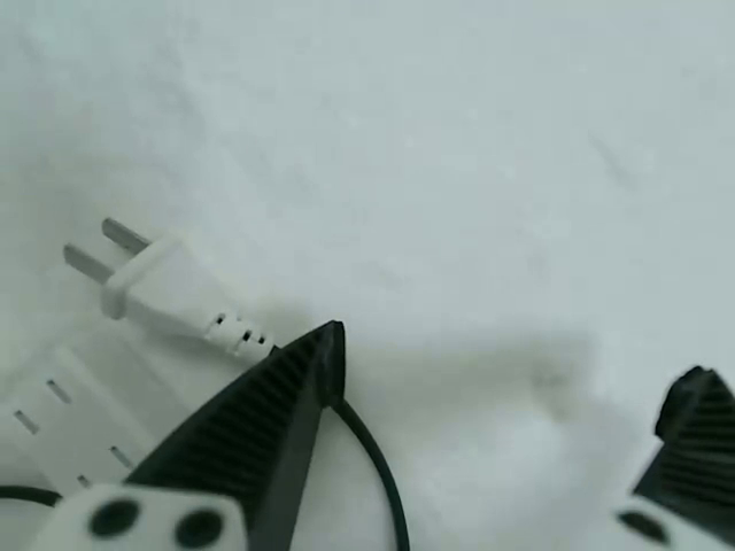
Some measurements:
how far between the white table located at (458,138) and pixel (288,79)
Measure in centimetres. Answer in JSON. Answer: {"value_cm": 4.5}
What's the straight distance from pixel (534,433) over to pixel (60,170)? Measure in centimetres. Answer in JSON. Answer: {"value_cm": 14.4}
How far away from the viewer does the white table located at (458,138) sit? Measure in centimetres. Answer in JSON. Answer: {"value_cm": 13.0}
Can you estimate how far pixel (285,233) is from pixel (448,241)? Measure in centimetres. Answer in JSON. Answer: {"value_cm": 4.3}
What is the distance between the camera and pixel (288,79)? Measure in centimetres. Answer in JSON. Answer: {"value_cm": 13.1}
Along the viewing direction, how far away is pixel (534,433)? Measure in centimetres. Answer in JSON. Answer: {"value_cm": 13.9}
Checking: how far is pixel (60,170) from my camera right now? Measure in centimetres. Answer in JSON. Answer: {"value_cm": 13.9}
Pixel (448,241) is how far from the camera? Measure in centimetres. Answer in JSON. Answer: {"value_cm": 13.4}
